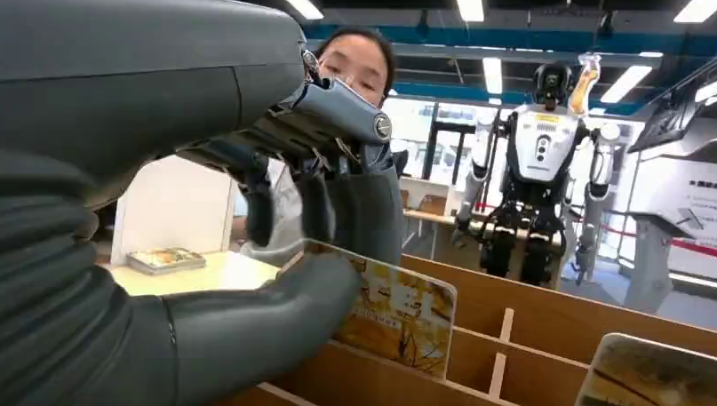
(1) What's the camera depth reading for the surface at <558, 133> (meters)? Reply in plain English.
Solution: About 1.748 m from the camera.
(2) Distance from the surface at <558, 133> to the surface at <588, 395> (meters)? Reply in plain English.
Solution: The distance is about 1.885 m.
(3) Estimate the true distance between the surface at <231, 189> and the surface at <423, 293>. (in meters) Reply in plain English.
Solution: Looks like 0.594 m.
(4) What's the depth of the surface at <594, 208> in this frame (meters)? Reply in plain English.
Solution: Looks like 1.772 m.
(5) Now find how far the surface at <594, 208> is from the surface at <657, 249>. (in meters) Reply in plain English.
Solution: They're about 1.431 m apart.
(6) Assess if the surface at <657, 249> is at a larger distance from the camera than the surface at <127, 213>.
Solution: Yes.
